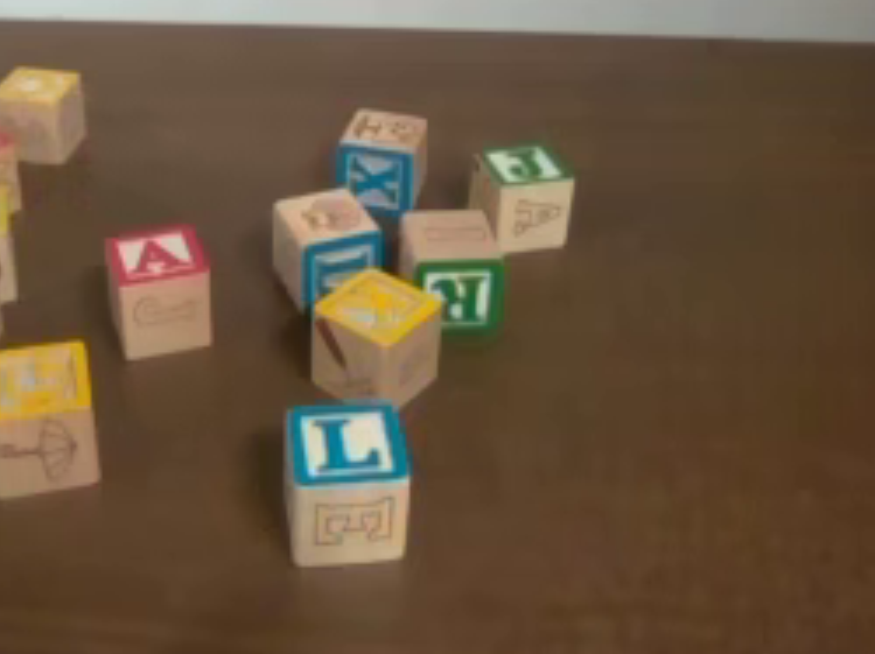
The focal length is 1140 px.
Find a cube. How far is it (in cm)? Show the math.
Position in the image: (341, 435)
Edges: (346, 407), (352, 564)
Size in the image = sqrt((352 - 346)^2 + (564 - 407)^2) = 157 px
Actual size ≈ 4.2 cm
Depth = focal length * actual size / size in the image = 1140 * 4.2 / 157 = 30.5 cm
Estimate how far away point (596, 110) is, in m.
0.547
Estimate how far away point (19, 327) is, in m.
0.395
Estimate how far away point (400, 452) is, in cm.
29.9
